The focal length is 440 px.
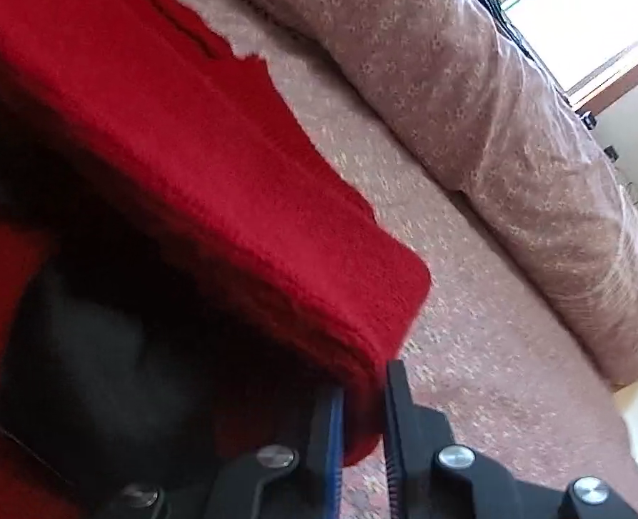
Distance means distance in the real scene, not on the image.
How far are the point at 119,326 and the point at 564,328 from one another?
498mm

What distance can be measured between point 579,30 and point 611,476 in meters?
2.419

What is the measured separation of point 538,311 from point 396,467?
15.88 inches

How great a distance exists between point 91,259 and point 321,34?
31.5cm

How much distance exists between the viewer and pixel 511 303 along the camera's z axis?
0.369 metres

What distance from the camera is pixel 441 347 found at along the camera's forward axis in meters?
0.239

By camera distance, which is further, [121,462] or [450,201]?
[450,201]

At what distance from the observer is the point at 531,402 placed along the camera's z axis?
11.21 inches

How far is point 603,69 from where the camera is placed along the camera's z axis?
1.870 m

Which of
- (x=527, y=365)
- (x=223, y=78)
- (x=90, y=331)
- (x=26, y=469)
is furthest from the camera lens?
(x=527, y=365)

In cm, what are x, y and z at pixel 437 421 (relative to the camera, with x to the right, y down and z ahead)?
(2.6, 3.6, 9.0)

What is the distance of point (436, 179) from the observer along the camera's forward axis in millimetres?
408

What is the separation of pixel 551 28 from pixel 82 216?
256.5 cm

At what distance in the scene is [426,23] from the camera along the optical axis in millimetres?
335

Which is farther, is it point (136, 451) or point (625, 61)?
point (625, 61)

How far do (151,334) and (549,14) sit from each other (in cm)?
258.1

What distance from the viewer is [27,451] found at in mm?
77

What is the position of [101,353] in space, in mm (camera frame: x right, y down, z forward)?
(-57, 24, 102)

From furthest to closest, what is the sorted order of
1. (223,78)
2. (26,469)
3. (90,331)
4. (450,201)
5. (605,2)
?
(605,2), (450,201), (223,78), (90,331), (26,469)

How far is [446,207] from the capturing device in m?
0.382

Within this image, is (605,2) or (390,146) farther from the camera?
(605,2)

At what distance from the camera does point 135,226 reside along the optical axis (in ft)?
0.370

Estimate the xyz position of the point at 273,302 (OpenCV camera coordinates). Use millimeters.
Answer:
(-11, 11, 108)
